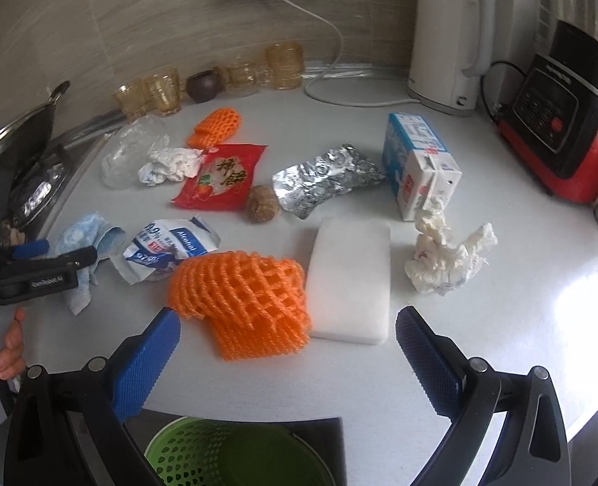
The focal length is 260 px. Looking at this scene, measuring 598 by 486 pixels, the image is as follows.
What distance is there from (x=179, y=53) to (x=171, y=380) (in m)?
0.589

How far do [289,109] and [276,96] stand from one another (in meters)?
0.074

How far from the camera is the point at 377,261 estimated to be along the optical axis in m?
0.191

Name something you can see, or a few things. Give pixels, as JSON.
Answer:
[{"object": "orange foam net", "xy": [241, 296]}]

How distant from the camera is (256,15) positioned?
36.5 centimetres

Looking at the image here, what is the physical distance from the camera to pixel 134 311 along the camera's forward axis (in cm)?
19.7

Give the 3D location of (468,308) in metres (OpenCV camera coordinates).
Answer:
(0.141, 0.055, 0.178)

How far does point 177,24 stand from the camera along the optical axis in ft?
1.143

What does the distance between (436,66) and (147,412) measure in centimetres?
59.2

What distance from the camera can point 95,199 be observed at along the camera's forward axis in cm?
30.4

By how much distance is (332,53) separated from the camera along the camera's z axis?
448 millimetres

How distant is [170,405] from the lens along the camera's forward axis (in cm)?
14.9

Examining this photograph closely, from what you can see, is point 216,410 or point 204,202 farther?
point 204,202

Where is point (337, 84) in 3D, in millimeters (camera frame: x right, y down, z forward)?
(81, -320, 457)

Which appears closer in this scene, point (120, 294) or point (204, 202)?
point (120, 294)

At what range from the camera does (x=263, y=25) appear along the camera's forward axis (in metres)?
0.385

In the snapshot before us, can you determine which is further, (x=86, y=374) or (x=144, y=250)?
(x=144, y=250)

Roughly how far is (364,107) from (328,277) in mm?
333
